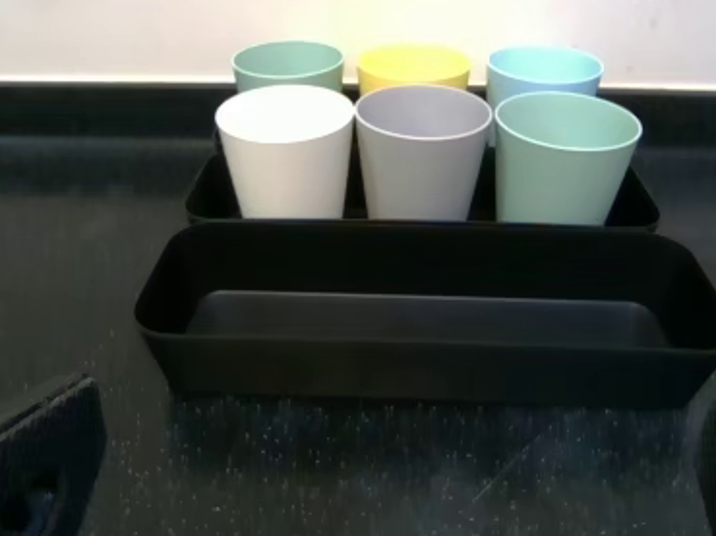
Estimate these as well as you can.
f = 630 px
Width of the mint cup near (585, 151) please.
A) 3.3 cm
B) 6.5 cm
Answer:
B
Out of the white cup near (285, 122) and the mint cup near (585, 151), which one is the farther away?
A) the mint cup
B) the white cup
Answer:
B
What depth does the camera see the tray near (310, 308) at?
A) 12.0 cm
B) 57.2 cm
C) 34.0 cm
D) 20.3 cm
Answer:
C
